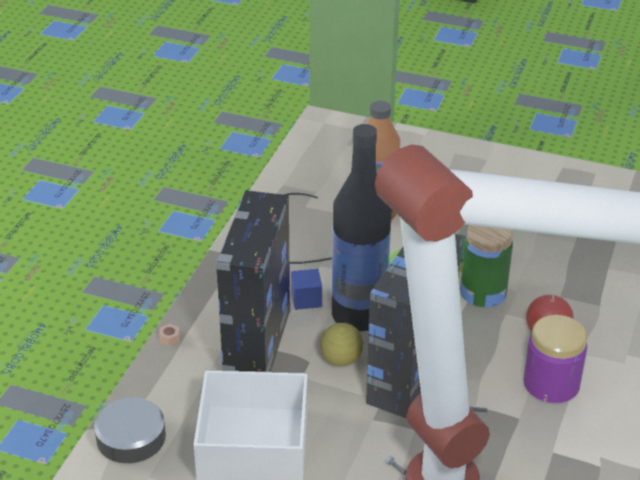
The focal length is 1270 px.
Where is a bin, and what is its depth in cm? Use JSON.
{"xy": [251, 422], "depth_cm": 159.0}
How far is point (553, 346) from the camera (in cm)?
156.7
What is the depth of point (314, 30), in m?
3.23
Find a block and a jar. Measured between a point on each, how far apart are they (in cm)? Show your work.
Block: at (306, 289), depth ≈ 173.9 cm
Jar: at (555, 359), depth ≈ 157.3 cm
Gap across the image ≈ 32.0 cm
Depth gap = 173.9 − 157.3 = 16.6 cm
Total distance = √(gap across the image² + depth gap²) = √(32.0² + 16.6²) = 36.0 cm
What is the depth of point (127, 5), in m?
4.22
